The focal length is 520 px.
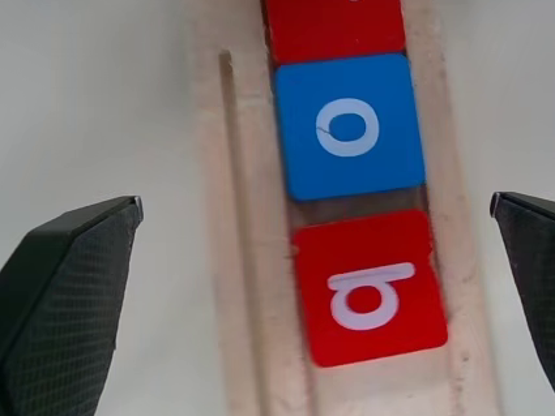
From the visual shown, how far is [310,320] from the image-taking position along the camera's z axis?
0.12 meters

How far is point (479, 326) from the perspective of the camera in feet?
0.39

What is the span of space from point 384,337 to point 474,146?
0.05m

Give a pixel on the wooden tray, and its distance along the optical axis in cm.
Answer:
[229, 12], 12.6 cm

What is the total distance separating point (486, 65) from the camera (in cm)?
12.1

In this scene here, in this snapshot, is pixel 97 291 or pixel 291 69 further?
pixel 291 69

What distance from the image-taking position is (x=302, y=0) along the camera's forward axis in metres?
0.12

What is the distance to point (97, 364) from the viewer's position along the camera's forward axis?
83 millimetres

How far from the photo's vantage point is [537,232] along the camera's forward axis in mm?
86

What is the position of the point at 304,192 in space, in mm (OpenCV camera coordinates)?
(6, -4, 116)

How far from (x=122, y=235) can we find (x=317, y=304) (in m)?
0.04

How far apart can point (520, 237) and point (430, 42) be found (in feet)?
0.18

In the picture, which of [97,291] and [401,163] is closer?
[97,291]

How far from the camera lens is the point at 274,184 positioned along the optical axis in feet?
0.40

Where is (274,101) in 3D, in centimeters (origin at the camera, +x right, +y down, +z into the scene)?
(-0.1, -2.6, 12.2)

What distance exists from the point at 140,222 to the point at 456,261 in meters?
0.07

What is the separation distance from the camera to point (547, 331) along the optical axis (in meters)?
0.08
